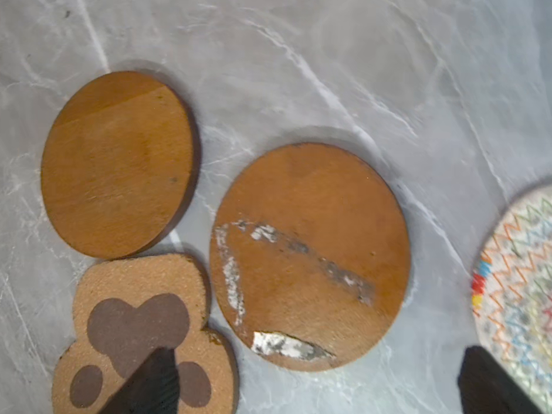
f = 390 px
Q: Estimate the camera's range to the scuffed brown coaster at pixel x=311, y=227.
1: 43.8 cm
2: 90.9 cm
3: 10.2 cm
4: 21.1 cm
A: 4: 21.1 cm
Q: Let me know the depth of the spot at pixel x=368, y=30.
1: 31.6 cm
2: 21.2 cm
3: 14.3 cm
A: 2: 21.2 cm
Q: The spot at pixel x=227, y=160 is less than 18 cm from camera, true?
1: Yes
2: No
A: 2: No
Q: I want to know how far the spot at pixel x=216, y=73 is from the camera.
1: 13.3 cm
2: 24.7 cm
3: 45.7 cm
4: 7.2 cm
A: 2: 24.7 cm
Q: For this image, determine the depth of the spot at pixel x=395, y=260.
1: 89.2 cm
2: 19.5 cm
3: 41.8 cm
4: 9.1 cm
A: 2: 19.5 cm
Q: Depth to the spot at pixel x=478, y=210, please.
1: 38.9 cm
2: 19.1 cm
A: 2: 19.1 cm
